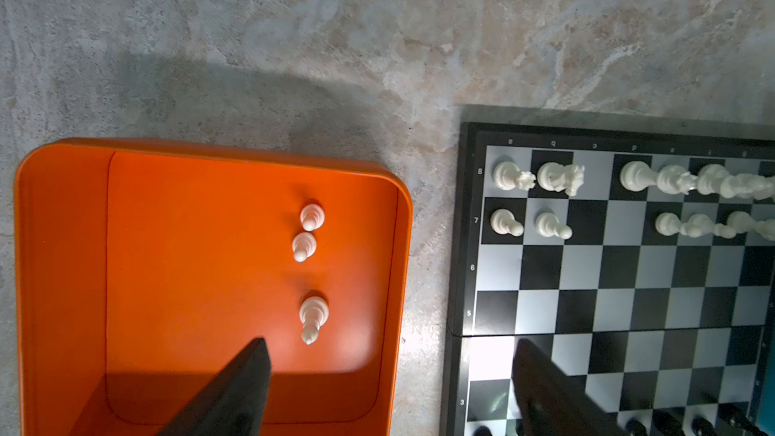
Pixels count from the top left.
**Question:** Moving sideways at a steady speed, the black-and-grey checkered chessboard at x=648, y=310 would exit the picture quickest by heading which way, left or right?
**Answer:** right

**Question:** Should the camera pan left to bring the orange tray at x=160, y=272 to the centre of the shot?
**Answer:** yes

